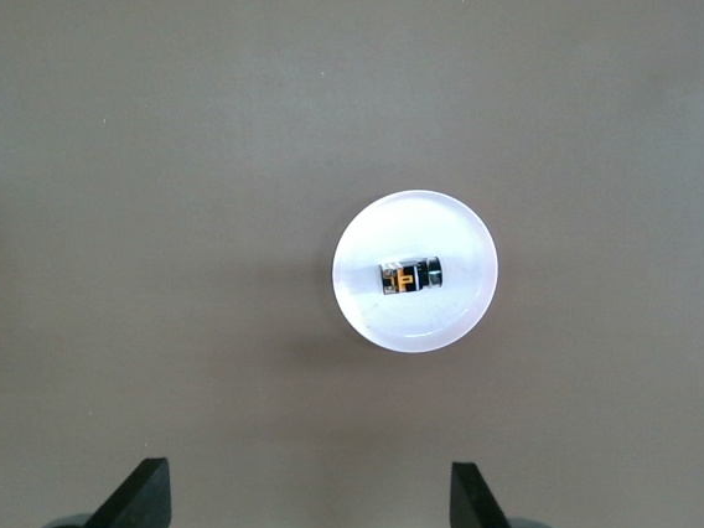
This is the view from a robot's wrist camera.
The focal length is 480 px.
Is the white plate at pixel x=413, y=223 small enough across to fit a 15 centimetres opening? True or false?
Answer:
False
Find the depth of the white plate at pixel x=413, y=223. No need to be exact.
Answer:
Approximately 0.54 metres.
